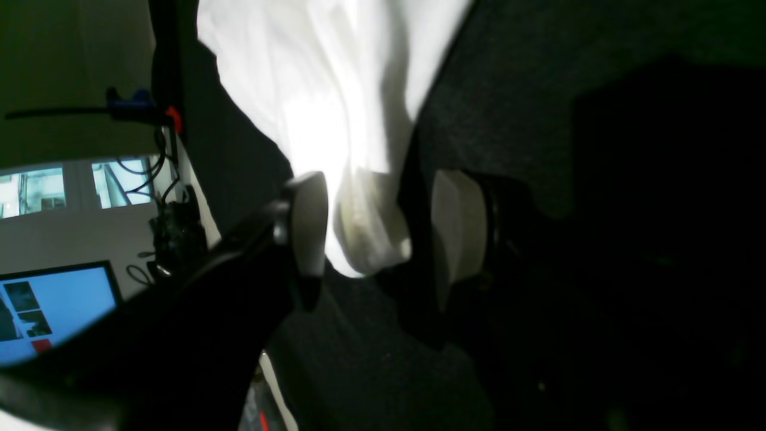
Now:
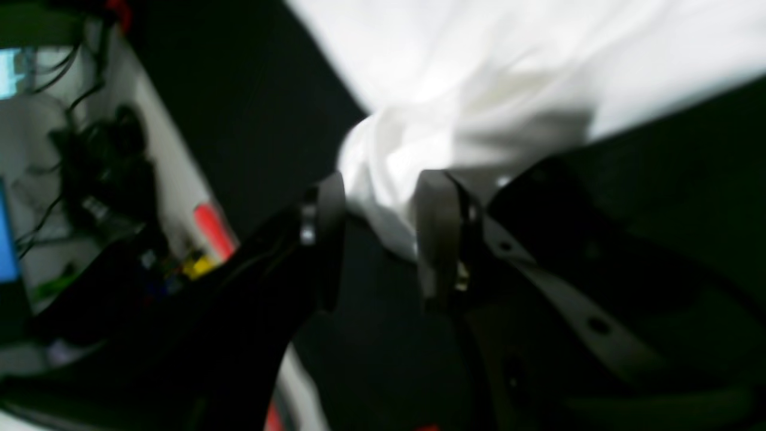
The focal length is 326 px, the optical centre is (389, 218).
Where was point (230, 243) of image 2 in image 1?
hidden
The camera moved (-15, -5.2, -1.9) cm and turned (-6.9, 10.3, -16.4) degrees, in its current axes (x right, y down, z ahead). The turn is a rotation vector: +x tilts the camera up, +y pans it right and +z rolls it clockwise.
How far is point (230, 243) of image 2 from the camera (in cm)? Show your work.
In image 1: hidden, so can't triangulate
Depth ~ 35.9 cm
